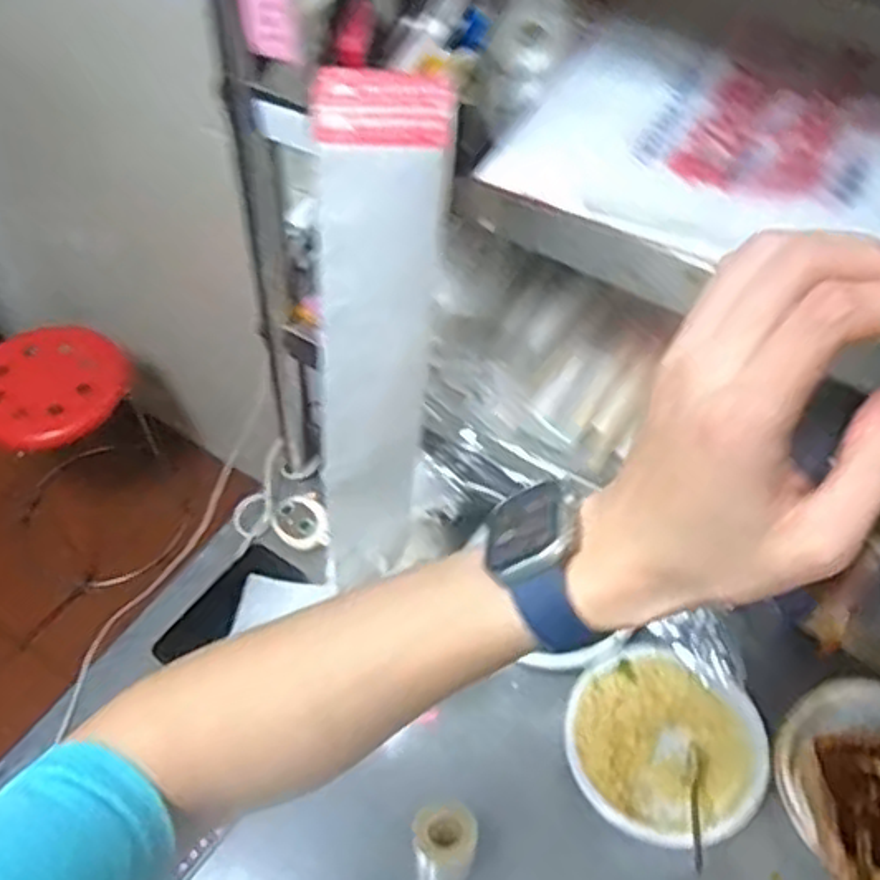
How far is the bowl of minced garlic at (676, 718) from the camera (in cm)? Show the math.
Endpoints: (564, 746), (769, 747)
Real span ≈ 18.2 cm
Span in the image = √((769 − 564)² + (747 − 746)²) = 205 px
Focal length ≈ 940 px
Depth = focal length × real span / span in the image = 940 × 18.2 / 205 = 83.5 cm
